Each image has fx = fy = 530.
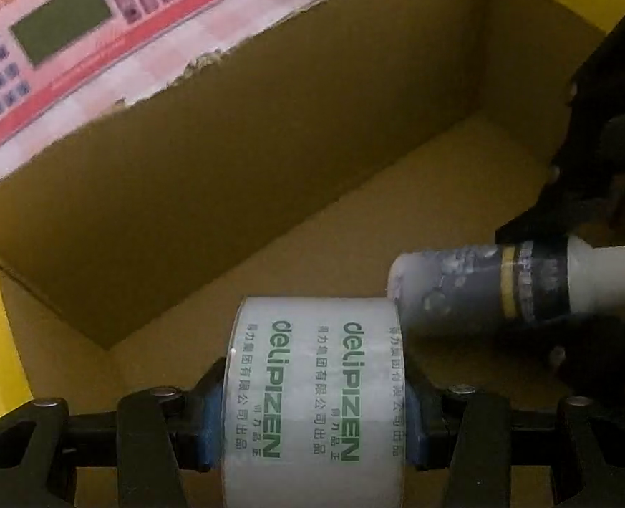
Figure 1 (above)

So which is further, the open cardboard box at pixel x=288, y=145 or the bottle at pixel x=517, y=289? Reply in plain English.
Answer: the open cardboard box
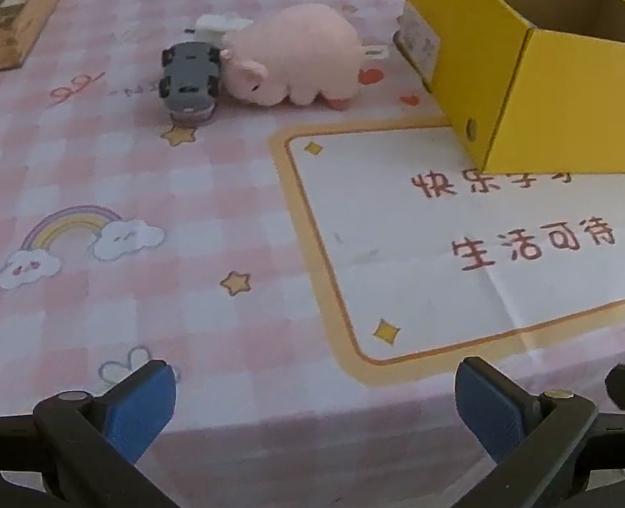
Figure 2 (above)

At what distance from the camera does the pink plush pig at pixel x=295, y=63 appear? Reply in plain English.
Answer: 37.2 cm, roughly.
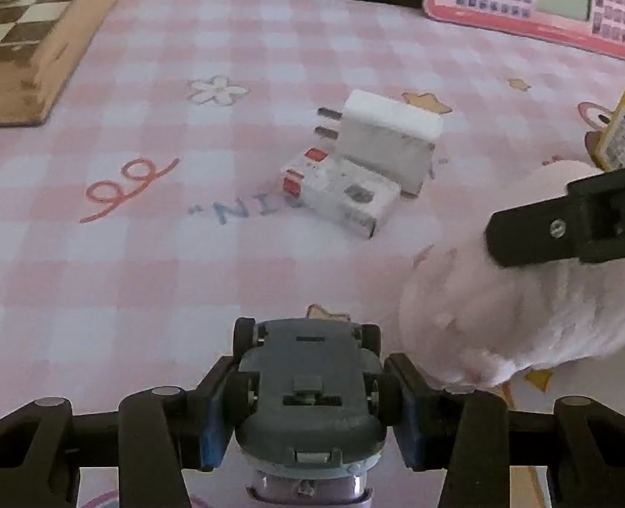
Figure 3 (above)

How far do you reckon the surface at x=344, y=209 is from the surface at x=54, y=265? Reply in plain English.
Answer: 14.0 cm or so.
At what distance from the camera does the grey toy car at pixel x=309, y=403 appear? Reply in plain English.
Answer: It's roughly 12.2 cm from the lens.
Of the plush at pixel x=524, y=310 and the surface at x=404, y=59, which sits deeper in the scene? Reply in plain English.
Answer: That's the surface at x=404, y=59.
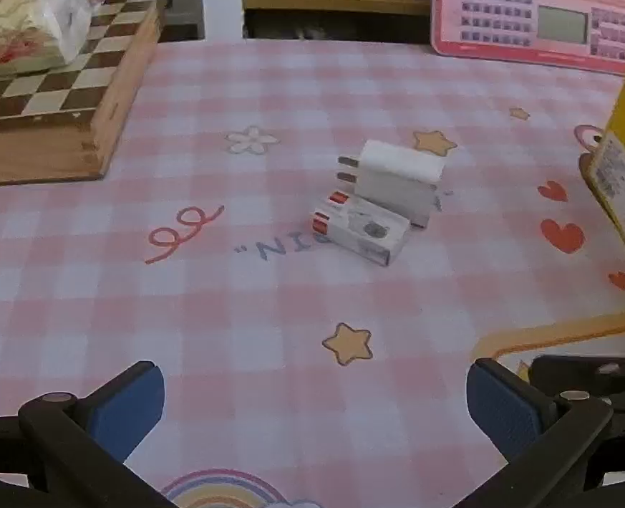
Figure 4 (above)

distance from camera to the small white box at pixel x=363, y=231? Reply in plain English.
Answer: 31.5 cm, roughly.
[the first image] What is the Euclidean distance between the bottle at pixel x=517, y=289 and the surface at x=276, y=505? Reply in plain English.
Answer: Around 10.5 cm.
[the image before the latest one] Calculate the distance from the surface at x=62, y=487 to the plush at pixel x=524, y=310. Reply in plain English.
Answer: 13.1 cm
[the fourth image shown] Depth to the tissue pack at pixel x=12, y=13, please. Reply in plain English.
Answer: That's 32.7 cm.
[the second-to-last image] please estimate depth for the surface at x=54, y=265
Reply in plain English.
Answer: Estimated at 22.5 cm.
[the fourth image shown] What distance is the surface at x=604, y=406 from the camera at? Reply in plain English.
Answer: It's roughly 8.7 cm from the lens.
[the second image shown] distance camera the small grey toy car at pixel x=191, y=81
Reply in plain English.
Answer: It's roughly 35.8 cm from the lens.
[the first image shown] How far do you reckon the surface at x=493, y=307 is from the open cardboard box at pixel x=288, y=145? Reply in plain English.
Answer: Straight line: 10.1 cm.
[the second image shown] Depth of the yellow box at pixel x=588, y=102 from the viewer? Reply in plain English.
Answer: Approximately 33.1 cm.
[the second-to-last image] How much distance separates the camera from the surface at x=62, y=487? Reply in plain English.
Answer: 7.3 cm or so.
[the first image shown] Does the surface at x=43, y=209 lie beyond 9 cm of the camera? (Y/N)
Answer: Y
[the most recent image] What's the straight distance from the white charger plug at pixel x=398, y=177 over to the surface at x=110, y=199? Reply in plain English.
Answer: That's roughly 19.4 cm.
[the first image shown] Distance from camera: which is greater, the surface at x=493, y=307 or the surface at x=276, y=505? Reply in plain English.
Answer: The surface at x=493, y=307 sits farther back.
